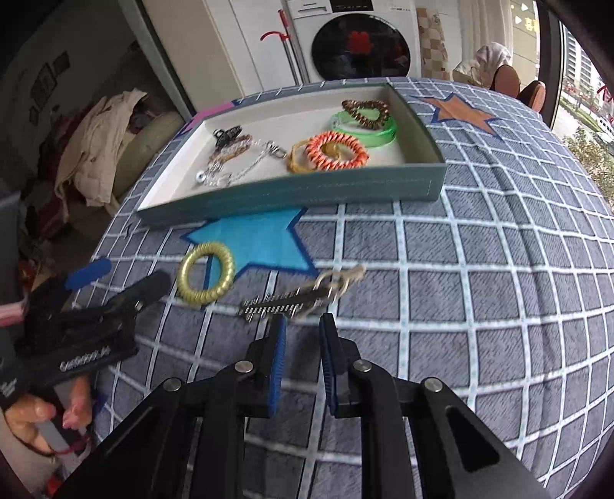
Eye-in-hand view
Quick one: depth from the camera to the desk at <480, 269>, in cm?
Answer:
That's 12.2 centimetres.
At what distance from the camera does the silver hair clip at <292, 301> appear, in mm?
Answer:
Maybe 139 millimetres.
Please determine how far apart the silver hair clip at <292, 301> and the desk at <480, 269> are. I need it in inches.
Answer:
Estimated: 4.9 inches.
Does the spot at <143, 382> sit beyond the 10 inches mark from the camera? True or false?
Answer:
False
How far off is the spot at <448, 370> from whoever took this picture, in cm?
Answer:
Close to 9.9 centimetres.
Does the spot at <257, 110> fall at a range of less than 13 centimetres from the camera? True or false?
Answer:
False
